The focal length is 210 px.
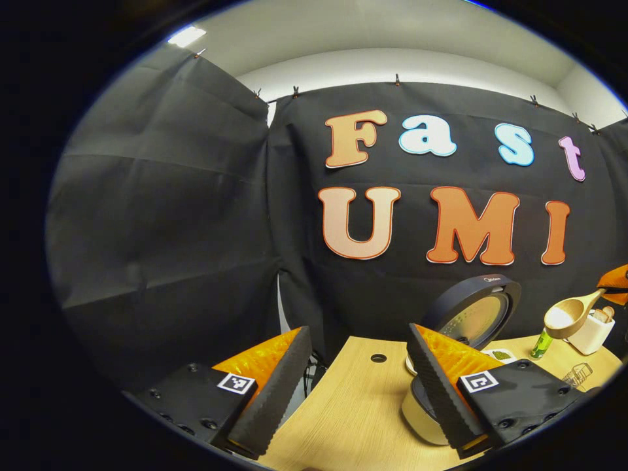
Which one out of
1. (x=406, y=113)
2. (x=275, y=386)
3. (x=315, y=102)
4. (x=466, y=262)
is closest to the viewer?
(x=275, y=386)

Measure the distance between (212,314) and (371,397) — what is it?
1.898 feet

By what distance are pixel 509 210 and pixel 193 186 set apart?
3.695ft

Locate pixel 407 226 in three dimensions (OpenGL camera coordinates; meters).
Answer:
(0.338, 0.041, -0.701)

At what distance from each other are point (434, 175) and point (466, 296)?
1.978 ft

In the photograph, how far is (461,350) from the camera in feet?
0.266

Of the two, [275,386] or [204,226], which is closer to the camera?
[275,386]

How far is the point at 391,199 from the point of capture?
0.725 metres

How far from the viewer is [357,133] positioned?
0.800 metres

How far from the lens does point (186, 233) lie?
0.582m

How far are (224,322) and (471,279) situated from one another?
2.503 feet

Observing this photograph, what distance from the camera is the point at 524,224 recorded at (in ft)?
1.582

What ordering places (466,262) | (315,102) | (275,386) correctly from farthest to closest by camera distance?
(315,102) > (466,262) > (275,386)

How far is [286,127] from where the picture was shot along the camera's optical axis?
974mm

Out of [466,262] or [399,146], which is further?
[399,146]

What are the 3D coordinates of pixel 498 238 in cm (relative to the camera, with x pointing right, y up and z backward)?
(65.7, -0.9, -53.9)

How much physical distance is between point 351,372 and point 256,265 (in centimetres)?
60.6

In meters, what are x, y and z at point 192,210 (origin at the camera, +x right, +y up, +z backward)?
(-0.406, 0.090, -0.606)

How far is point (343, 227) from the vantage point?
2.700ft

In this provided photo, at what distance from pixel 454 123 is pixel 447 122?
0.116 ft

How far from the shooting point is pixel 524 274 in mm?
477

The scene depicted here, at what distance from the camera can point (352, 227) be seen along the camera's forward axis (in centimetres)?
80.8
